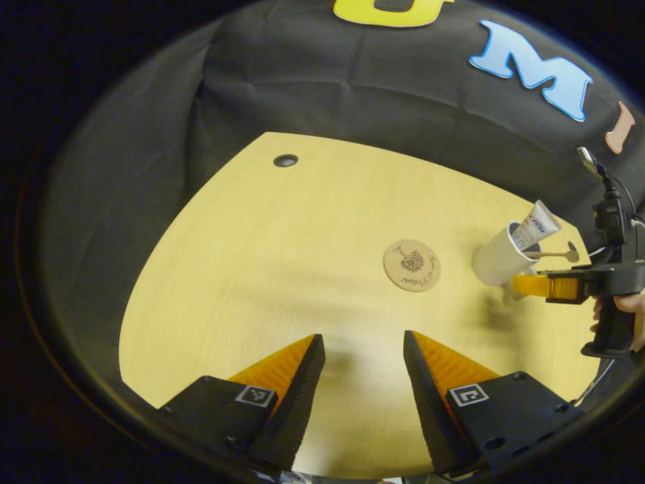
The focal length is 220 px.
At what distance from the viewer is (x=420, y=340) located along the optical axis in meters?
0.120

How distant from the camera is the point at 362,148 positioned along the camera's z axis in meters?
0.526

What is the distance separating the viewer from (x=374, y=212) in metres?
0.391

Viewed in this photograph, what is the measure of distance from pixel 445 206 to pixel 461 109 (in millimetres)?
335

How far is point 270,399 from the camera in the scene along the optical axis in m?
0.065

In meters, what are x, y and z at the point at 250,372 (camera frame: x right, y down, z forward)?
(-0.044, 0.079, 0.093)

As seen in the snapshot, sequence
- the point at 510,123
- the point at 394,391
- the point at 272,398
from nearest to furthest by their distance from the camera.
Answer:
1. the point at 272,398
2. the point at 394,391
3. the point at 510,123

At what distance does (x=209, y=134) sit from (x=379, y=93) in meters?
0.636

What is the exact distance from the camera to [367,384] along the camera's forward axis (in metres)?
0.218

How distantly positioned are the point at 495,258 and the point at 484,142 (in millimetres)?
439

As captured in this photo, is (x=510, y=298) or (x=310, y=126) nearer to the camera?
(x=510, y=298)

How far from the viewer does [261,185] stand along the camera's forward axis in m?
0.427

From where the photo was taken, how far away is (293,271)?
1.037 ft

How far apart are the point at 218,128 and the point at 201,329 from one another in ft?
2.482

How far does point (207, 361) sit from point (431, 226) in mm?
466

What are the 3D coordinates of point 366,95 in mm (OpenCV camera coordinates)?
(97, -456, 452)

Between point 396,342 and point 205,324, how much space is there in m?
0.274

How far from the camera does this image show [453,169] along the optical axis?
539 mm

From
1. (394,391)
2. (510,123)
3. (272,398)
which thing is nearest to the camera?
(272,398)

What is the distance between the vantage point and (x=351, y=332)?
26.1 cm

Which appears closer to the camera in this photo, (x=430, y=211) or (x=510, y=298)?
(x=510, y=298)

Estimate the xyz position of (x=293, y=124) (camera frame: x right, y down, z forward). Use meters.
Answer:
(-0.109, -0.417, 0.586)
